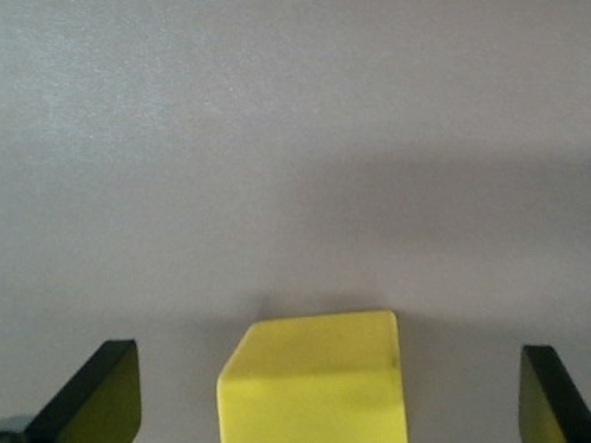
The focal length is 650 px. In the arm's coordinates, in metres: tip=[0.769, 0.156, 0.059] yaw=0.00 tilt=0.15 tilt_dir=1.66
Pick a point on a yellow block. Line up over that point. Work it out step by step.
Yellow block: at (316, 416)
Where the gripper would land: (340, 339)
Offset right in the image ≈ -0.005 m
Offset up in the image ≈ -0.016 m
Image right, in the arm's axes = (cos(yaw), sin(yaw)) = (cos(0.00), sin(0.00)) = (1.000, 0.000)
Image up, in the arm's axes = (-sin(yaw), cos(yaw)) = (0.000, 1.000)
Move = offset right × image right + offset up × image up = -0.005 × (1.000, 0.000) + (-0.016) × (0.000, 1.000) = (-0.005, -0.016) m
Target = tip + move = (0.769, 0.156) + (-0.005, -0.016) = (0.764, 0.140) m
Length of the move = √((-0.005)² + (-0.016)²) = 0.017 m
Lined up to begin with (within 0.02 m)? 0.017 < 0.02, so yes
